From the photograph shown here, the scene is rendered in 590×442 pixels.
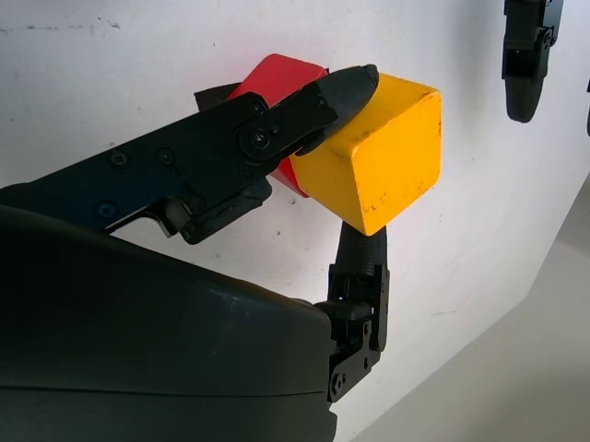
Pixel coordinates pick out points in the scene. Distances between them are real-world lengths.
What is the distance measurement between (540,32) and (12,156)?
1.055ft

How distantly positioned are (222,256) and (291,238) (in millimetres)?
55

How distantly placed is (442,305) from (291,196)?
0.361 m

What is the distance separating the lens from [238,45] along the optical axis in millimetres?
182

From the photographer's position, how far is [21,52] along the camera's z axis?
0.442ft

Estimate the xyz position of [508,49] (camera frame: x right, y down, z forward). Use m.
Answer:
(0.154, -0.129, 0.268)

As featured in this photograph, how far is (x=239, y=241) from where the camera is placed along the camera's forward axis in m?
0.243

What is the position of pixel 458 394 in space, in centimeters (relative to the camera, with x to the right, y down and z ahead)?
(30.0, 33.2, 69.2)

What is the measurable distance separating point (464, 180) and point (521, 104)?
0.115m

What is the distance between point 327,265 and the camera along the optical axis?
0.311 m

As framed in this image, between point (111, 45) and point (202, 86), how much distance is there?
43mm

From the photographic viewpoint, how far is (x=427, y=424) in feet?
2.113

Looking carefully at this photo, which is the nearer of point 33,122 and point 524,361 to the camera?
point 33,122

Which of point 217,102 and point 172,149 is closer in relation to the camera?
point 172,149

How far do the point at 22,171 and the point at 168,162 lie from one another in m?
0.118

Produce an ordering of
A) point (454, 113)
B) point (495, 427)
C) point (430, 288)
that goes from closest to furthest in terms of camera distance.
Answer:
1. point (454, 113)
2. point (430, 288)
3. point (495, 427)

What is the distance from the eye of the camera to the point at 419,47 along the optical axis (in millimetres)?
260

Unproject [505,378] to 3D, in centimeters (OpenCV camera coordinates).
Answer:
(43.6, 33.7, 77.1)

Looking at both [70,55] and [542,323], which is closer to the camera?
[70,55]

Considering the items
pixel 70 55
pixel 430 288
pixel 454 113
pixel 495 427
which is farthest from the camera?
pixel 495 427

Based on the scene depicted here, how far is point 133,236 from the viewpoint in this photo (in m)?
0.188

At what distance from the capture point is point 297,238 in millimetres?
275

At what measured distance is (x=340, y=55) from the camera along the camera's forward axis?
22.2cm
